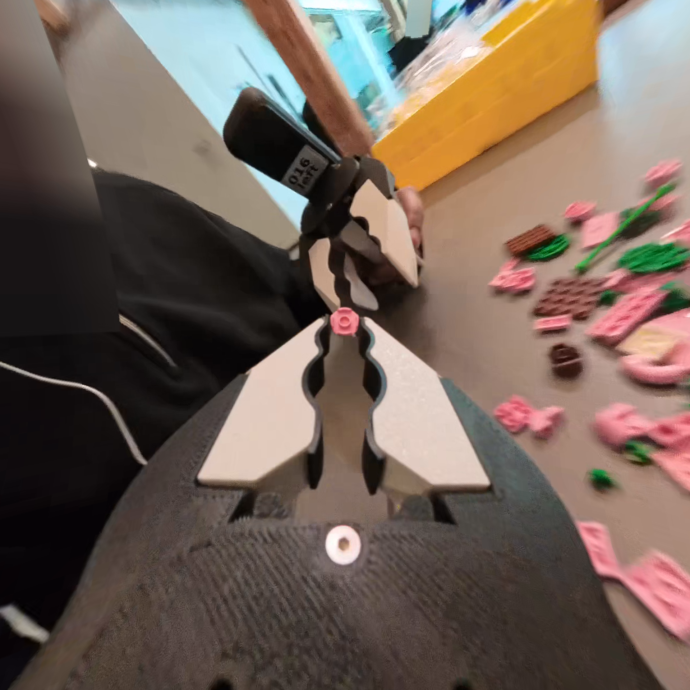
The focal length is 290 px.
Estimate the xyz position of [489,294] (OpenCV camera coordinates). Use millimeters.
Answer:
(117, -41, 235)

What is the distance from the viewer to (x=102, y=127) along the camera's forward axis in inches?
122.63

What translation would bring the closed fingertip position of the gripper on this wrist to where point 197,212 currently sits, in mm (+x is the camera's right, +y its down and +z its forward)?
(-179, -147, 199)

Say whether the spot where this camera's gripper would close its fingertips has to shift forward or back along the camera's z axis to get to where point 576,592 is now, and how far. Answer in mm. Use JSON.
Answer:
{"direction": "back", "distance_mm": 105}

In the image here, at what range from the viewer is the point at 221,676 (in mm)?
37

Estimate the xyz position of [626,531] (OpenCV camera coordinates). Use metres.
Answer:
(0.106, 0.070, 0.109)

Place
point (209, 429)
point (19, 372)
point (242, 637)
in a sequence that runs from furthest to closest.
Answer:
point (19, 372)
point (209, 429)
point (242, 637)

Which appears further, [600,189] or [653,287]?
[600,189]

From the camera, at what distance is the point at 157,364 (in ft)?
0.860

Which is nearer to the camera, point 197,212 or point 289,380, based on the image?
point 289,380

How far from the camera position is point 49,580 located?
196 mm

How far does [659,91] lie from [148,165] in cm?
437.5

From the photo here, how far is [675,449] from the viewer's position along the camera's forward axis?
112mm

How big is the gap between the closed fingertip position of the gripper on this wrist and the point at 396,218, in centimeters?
7.8

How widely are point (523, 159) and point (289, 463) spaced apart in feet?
1.428

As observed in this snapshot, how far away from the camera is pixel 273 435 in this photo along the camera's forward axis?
0.074 meters

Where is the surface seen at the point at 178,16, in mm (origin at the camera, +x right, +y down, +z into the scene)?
(-1786, -3519, 3103)

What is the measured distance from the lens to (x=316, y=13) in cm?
422.6

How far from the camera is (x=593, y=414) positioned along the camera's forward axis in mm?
140

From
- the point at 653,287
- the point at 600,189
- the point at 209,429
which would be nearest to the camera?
the point at 209,429

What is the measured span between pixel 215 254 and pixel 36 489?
26.2cm

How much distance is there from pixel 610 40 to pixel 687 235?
19.13 inches

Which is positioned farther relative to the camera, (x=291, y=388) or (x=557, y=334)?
(x=557, y=334)

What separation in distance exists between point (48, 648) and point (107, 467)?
234 mm

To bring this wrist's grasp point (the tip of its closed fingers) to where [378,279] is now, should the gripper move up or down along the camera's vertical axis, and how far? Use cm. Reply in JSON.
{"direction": "up", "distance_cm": 5.0}

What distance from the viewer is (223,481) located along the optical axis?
6.4 centimetres

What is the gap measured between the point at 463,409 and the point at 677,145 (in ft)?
0.982
